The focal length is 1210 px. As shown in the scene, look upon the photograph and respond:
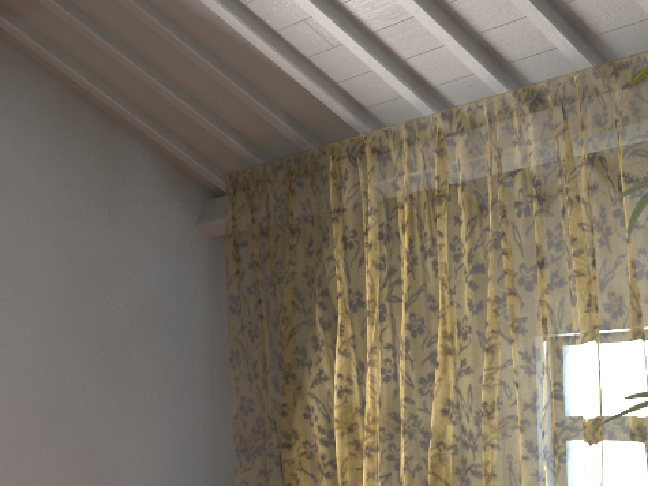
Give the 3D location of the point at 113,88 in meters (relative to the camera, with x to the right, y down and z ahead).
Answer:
(-1.14, -0.84, 6.54)

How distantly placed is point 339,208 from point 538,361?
38.0 feet

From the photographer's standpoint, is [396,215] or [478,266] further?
[396,215]

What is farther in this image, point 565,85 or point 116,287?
point 565,85

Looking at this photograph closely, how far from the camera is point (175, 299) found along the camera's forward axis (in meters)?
6.96

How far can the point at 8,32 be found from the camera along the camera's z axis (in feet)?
20.4

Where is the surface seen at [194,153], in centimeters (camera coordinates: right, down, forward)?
(-73, -50, 684)

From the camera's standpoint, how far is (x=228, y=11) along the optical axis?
5478 mm

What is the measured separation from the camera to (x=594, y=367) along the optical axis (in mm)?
20055

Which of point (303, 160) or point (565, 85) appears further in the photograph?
point (303, 160)

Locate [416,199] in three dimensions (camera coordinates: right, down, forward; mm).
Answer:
(1106, -508, 14864)

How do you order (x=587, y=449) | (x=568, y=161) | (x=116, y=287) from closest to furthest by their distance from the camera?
1. (x=116, y=287)
2. (x=587, y=449)
3. (x=568, y=161)

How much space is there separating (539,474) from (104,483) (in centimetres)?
818

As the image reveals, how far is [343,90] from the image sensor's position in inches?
231

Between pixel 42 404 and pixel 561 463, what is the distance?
8.55m

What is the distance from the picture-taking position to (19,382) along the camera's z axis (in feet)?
20.4

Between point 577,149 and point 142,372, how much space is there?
25.6 ft

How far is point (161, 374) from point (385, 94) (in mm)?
2146

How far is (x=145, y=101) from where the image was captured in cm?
656

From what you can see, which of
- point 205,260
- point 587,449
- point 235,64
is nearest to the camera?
point 235,64

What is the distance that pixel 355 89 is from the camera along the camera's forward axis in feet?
19.1

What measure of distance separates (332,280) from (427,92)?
11.1 metres

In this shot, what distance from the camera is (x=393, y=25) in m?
5.31
